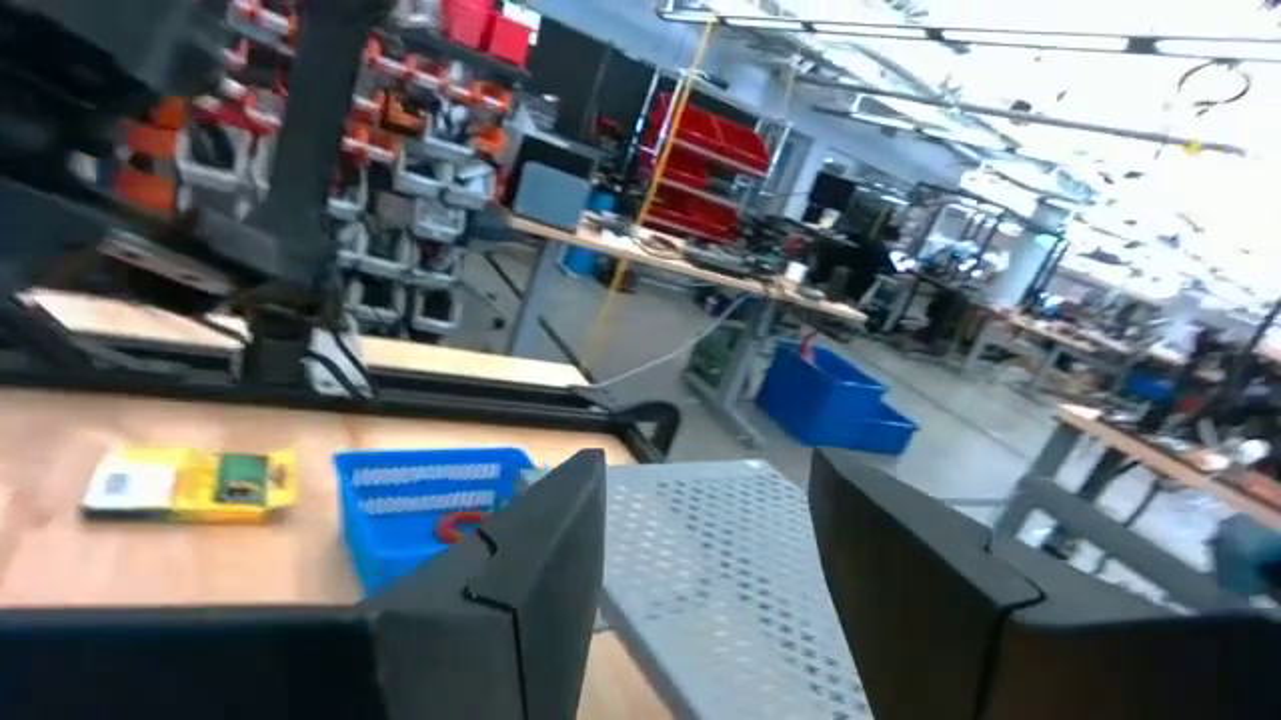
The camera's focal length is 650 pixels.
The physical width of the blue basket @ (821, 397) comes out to 51 cm.
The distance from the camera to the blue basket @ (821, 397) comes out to 318 cm.
